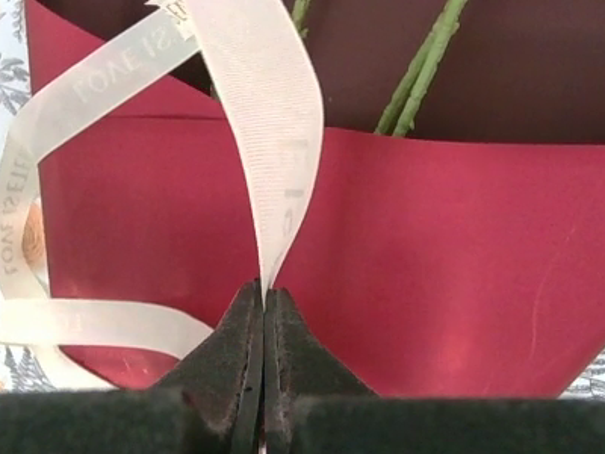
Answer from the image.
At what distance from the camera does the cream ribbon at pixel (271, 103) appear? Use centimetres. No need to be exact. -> 15 cm.
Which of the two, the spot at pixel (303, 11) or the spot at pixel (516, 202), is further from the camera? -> The spot at pixel (303, 11).
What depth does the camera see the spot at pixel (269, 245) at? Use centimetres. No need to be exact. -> 14 cm.
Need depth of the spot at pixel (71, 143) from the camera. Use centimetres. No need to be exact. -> 26 cm.
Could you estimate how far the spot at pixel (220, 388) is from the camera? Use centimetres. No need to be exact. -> 8 cm.
